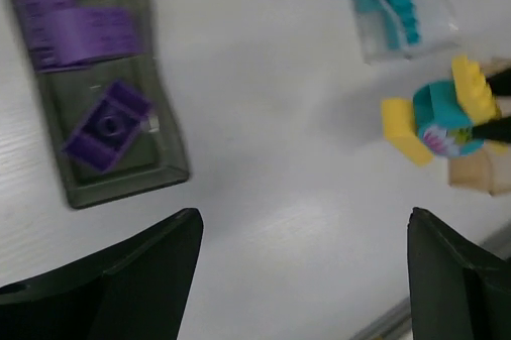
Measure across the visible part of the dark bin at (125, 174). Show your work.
Actual size ≈ 7.9 cm
Edge pixels: (33, 73), (154, 39)
Size in pixels = √((154 - 33)² + (73 - 39)²) = 126 px
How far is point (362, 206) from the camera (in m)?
0.448
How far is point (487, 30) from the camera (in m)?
0.533
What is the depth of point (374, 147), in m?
0.449
